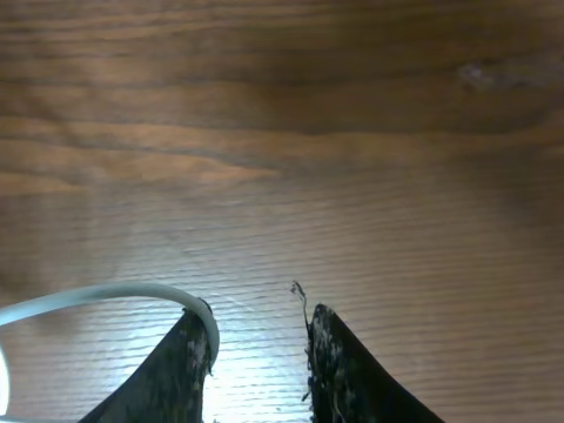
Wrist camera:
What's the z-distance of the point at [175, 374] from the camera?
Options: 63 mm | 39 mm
63 mm
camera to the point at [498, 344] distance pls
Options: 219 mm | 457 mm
219 mm
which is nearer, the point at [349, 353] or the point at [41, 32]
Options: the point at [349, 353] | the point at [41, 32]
the point at [349, 353]
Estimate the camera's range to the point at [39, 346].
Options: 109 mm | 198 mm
198 mm
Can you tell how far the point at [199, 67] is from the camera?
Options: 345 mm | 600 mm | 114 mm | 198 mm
198 mm
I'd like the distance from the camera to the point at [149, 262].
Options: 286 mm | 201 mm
201 mm
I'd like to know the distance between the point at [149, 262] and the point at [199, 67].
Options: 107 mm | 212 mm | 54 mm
107 mm
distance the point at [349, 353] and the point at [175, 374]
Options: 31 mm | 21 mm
31 mm
